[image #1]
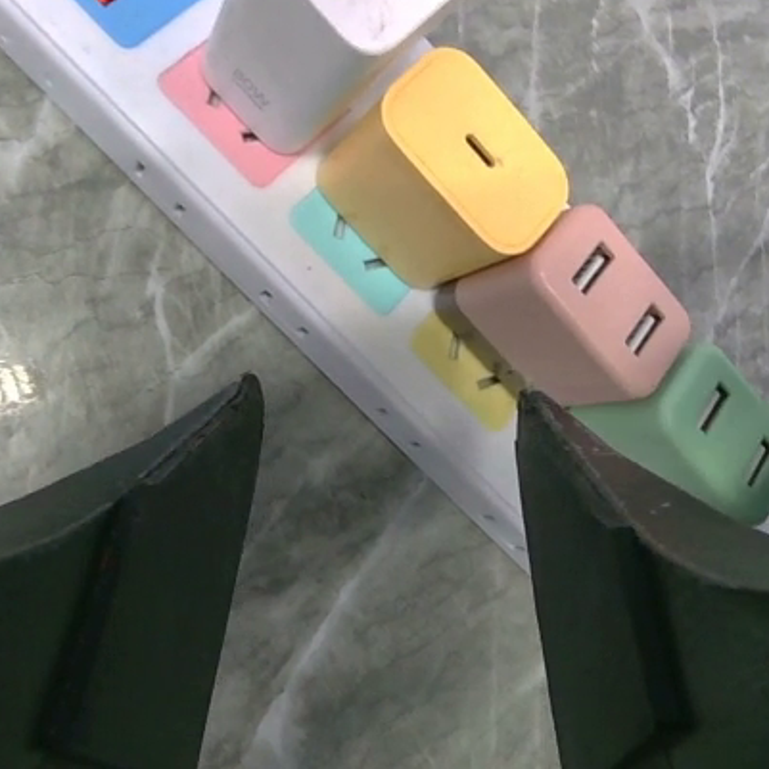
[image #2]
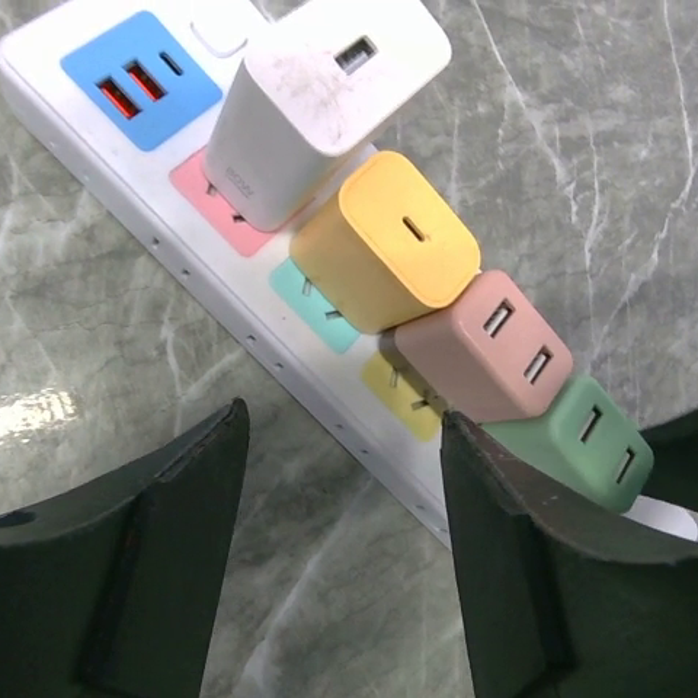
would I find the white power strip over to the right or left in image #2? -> left
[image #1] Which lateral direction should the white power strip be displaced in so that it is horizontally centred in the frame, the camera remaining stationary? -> right
